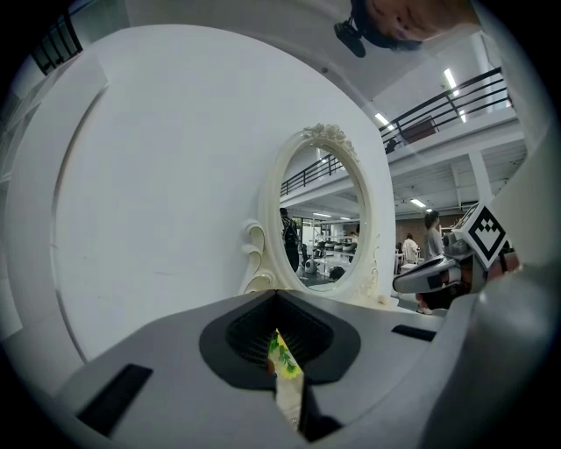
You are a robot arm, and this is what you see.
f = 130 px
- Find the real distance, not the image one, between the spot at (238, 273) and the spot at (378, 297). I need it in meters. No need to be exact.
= 0.64
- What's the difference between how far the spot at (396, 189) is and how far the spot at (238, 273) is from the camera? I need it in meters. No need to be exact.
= 2.71
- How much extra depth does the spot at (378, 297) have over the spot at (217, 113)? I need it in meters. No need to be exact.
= 0.16
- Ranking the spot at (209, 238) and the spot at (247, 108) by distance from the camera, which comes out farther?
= spot at (247, 108)
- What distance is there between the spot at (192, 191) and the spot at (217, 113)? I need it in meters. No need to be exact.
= 0.28
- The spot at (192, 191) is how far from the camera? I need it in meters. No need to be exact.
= 0.30
